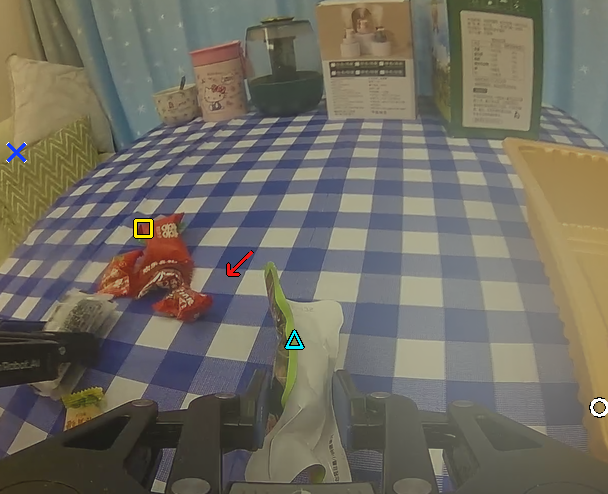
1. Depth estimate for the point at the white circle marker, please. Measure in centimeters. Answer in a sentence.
As far as I can tell, the point at the white circle marker is 9.1 cm from the camera.
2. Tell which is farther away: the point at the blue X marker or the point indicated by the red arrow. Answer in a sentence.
In terms of distance to the camera, between the point at the blue X marker and the point indicated by the red arrow the larger belongs to the point at the blue X marker.
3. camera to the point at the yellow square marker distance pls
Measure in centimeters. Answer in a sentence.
In camera coordinates, the point at the yellow square marker has a depth of 30.1 cm.
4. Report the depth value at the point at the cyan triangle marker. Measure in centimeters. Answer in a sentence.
The distance from the camera to the point at the cyan triangle marker is 13.5 cm.
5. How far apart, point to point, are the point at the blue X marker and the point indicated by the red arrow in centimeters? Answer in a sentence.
The point at the blue X marker and the point indicated by the red arrow are 113.2 cm apart.
